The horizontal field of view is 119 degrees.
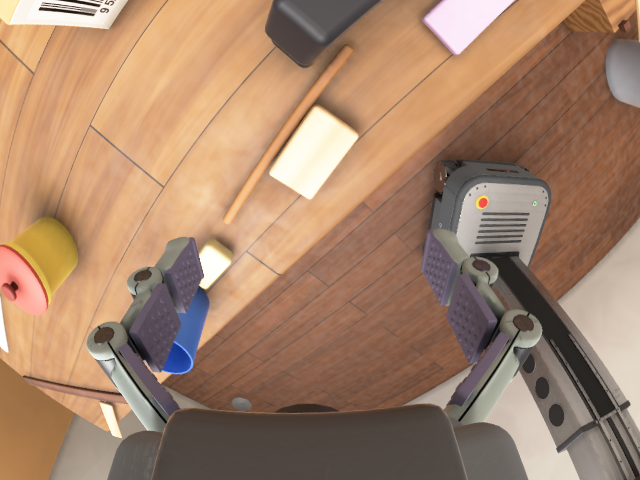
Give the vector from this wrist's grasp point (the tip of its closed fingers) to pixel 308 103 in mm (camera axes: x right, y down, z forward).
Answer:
(-7, -130, 121)

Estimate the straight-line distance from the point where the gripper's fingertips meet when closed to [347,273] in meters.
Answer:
1.180

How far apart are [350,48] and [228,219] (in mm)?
210

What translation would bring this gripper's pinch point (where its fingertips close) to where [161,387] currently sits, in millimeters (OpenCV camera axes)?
(-37, 32, -74)

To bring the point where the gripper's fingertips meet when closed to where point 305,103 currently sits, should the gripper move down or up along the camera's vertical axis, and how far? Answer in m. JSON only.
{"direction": "up", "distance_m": 0.130}

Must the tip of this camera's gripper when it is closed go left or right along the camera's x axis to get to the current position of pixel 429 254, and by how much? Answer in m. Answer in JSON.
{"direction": "right", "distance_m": 0.054}

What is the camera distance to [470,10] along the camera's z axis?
21.0 centimetres

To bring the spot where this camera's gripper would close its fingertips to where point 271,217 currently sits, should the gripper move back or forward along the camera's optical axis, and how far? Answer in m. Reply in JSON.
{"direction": "forward", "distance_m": 0.190}

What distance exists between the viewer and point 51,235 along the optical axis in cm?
29.4

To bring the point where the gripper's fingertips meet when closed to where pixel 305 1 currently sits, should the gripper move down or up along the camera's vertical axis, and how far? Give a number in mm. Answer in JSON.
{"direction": "up", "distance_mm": 141}

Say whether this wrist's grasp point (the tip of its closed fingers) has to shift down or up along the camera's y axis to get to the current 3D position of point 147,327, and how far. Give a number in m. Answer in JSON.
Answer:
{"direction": "down", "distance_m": 0.023}

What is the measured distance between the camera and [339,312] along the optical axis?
142.1 centimetres

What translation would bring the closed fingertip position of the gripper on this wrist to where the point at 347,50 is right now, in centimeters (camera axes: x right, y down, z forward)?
(2.8, -17.4, 9.6)

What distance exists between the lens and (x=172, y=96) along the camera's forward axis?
257 millimetres

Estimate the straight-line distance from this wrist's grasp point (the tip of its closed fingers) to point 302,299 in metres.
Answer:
1.261

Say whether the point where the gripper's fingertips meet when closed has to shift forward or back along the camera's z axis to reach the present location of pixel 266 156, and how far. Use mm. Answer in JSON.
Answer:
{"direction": "forward", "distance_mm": 145}

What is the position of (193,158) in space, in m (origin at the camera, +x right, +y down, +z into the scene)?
(-0.130, -0.084, 0.292)

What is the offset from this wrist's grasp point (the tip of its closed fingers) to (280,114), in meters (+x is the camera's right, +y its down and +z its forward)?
(-0.034, -0.125, 0.135)
